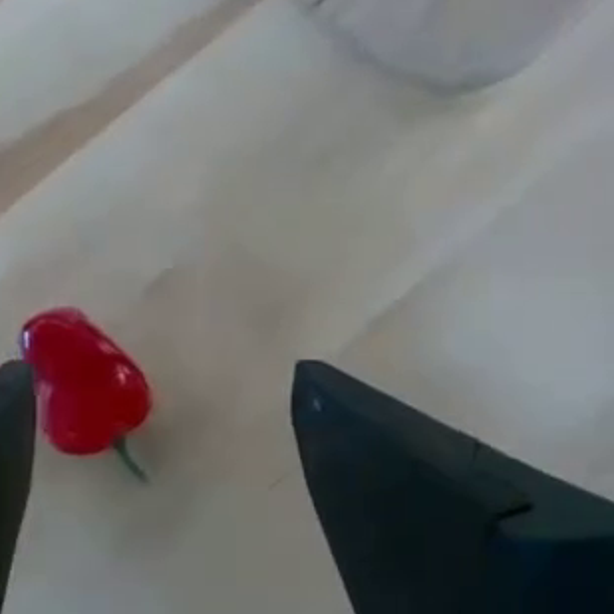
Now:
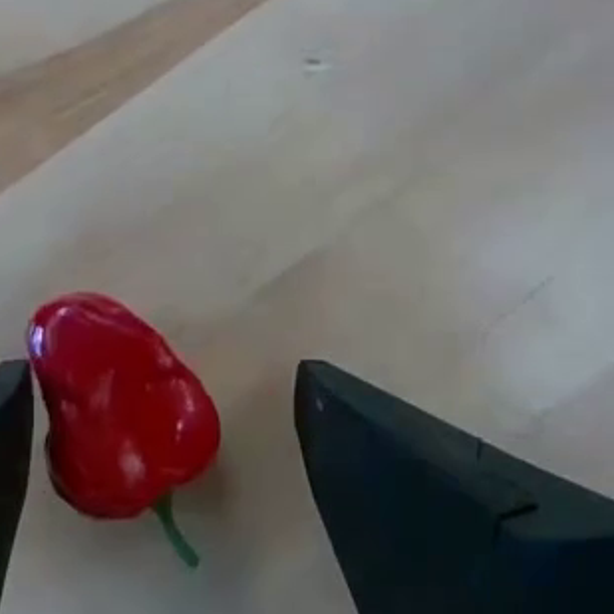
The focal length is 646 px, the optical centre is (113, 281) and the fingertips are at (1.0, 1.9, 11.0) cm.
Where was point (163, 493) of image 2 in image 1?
[119, 435]
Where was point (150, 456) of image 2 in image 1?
[107, 412]
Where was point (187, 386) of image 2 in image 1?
[128, 366]
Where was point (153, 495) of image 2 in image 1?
[112, 437]
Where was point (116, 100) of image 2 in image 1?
[41, 174]
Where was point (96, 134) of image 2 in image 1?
[29, 198]
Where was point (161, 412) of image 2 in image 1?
[113, 384]
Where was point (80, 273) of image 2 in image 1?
[23, 289]
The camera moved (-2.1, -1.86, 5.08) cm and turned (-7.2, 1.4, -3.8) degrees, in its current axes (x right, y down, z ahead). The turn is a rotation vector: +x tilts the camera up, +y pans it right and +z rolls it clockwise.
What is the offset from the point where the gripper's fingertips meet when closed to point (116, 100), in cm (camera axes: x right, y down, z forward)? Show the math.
In image 1: (41, 174)
Lens distortion: small
Without the rotation = (41, 174) rotated by (7.2, -1.4, 3.8) degrees = (33, 83)
Shift in x = 33 − 116 = -83 px
Pixels from centre = 33 − 113 = -80 px
Depth = (focal length × move right − pixels from centre × move ahead) ÷ shift = (646 × (-2.1) − (-80) × 5.08) ÷ (-83) = (-1356.6 − (-406.4)) ÷ (-83) = -950.2 ÷ (-83) = 11.4 cm
Right of the camera = (x − centre x) × depth ÷ focal length = (116 − 113) × 11.4 ÷ 646 = 0.1 cm
Down from the camera = (y − centre y) × depth ÷ focal length = (100 − 281) × 11.4 ÷ 646 = -3.2 cm
From the fingertips = (right, down, depth) − fingertips = (0.1, -3.2, 11.4) − (1.0, 1.9, 11.0) = (-0.9, -5.1, 0.4) cm
Would closing now pinch that exact spot? no
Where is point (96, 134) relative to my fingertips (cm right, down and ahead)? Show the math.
In image 1: (29, 198)
Lens distortion: small
Without the rotation = (29, 198) rotated by (7.2, -1.4, 3.8) degrees = (19, 107)
Shift in x = 19 − 96 = -77 px
Pixels from centre = 19 − 113 = -94 px
Depth = (focal length × move right − pixels from centre × move ahead) ÷ shift = (646 × (-2.1) − (-94) × 5.08) ÷ (-77) = (-1356.6 − (-477.52)) ÷ (-77) = -879.08 ÷ (-77) = 11.4 cm
Right of the camera = (x − centre x) × depth ÷ focal length = (96 − 113) × 11.4 ÷ 646 = -0.3 cm
Down from the camera = (y − centre y) × depth ÷ focal length = (134 − 281) × 11.4 ÷ 646 = -2.6 cm
From the fingertips = (right, down, depth) − fingertips = (-0.3, -2.6, 11.4) − (1.0, 1.9, 11.0) = (-1.3, -4.5, 0.4) cm
Would closing now pinch that exact spot? no
